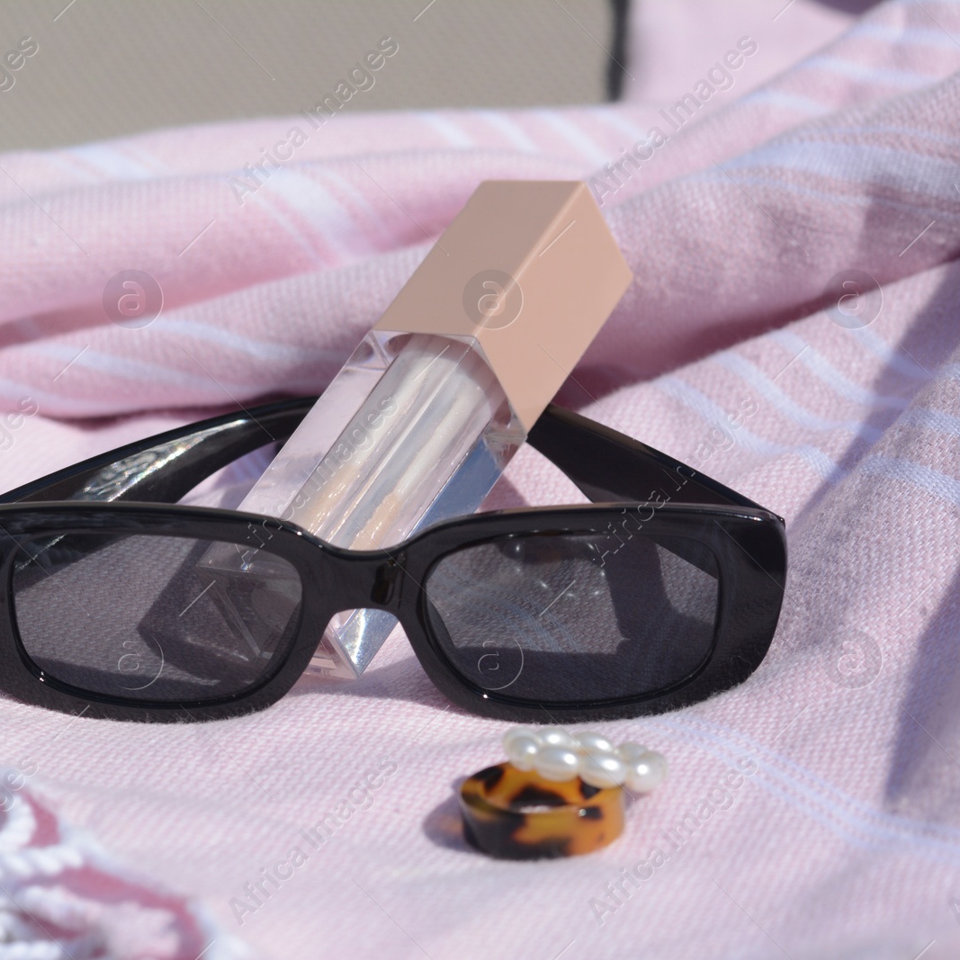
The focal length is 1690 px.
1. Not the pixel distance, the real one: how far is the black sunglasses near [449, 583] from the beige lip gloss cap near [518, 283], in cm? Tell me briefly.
Around 5.9 centimeters, point to point.
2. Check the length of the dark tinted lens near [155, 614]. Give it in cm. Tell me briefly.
Looks like 4.8 centimeters.
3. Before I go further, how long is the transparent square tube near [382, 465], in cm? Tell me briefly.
Around 6.5 centimeters long.
